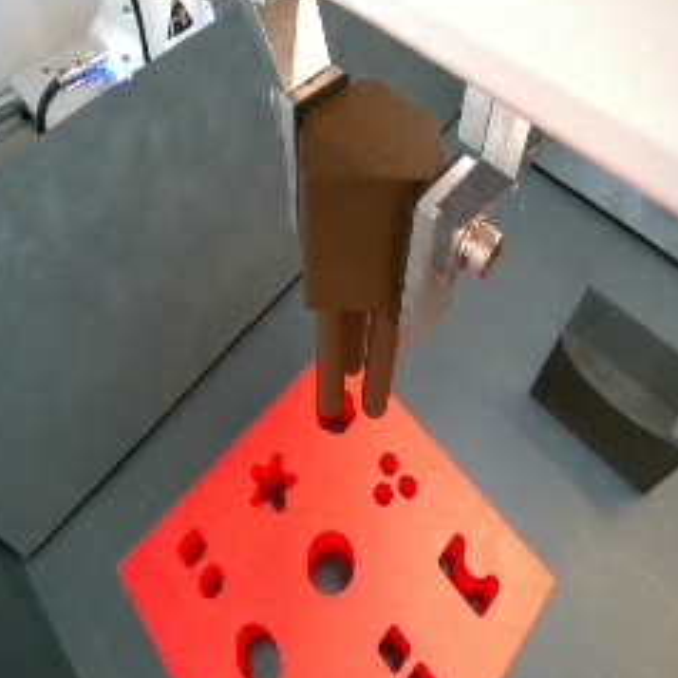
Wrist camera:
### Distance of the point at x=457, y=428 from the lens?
16.8 in

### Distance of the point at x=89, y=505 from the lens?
15.5 in

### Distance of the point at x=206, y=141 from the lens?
17.2 in

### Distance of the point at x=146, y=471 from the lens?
16.0 in

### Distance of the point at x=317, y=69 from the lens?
5.5 in

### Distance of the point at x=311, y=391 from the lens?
15.3 in

